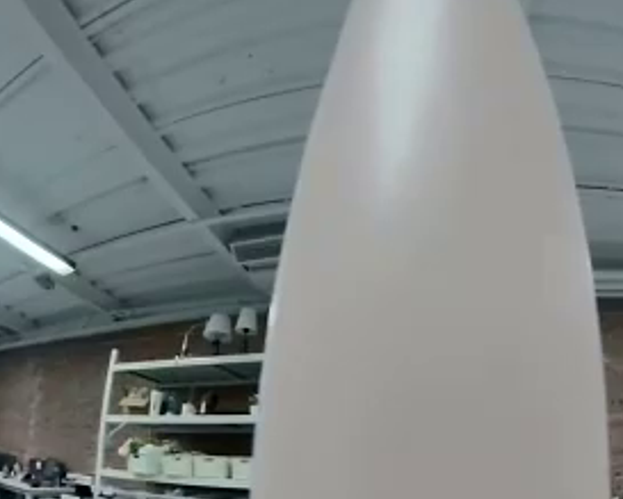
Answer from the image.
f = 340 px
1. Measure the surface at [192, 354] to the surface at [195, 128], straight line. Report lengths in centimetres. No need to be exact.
200cm
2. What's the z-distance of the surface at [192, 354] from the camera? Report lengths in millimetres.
3274mm
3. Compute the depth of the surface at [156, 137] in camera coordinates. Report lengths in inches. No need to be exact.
91in
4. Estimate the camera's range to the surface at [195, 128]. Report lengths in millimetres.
2309mm
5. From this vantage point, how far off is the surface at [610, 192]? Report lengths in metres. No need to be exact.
2.05m
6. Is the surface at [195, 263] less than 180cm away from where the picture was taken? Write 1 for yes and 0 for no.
0
